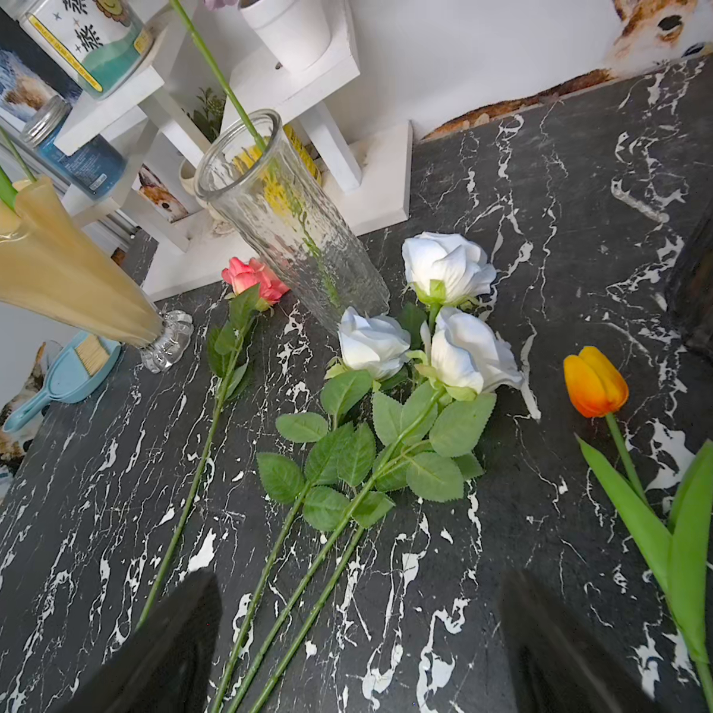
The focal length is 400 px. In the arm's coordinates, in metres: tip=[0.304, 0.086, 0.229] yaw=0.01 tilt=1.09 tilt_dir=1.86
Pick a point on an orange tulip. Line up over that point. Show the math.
Orange tulip: pixel (595, 381)
Going straight down, the gripper lands at: (514, 616)
Offset right in the image ≈ 0.080 m
Offset up in the image ≈ 0.123 m
Image right, in the arm's axes = (cos(yaw), sin(yaw)) = (cos(0.01), sin(0.01)) = (1.000, 0.010)
Image up, in the arm's axes = (-sin(yaw), cos(yaw)) = (-0.010, 1.000)
Move = offset right · image right + offset up · image up = 0.080 · (1.000, 0.010) + 0.123 · (-0.010, 1.000) = (0.079, 0.124) m
Target = tip + move = (0.304, 0.086) + (0.079, 0.124) = (0.383, 0.210) m
Length of the move = √(0.079² + 0.124²) = 0.147 m
Lined up before the move (within 0.02 m)? 0.147 ≥ 0.02, so no
